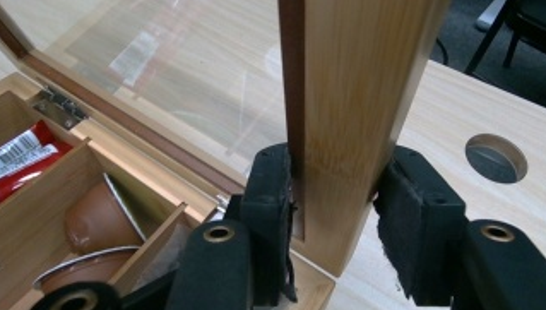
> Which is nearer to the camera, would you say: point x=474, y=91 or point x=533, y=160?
point x=533, y=160
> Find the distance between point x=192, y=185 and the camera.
7.4 inches
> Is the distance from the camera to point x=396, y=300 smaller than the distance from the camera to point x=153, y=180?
no
